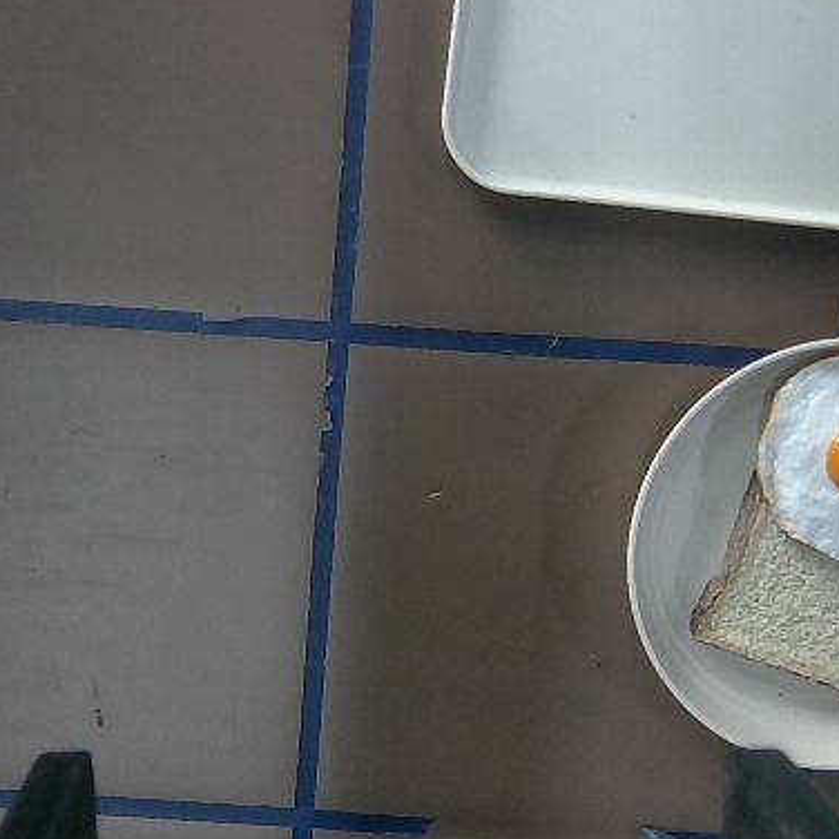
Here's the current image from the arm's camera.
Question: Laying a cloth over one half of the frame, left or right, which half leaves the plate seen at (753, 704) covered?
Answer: right

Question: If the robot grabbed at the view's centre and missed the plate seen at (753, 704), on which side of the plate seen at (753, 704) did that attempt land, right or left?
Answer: left

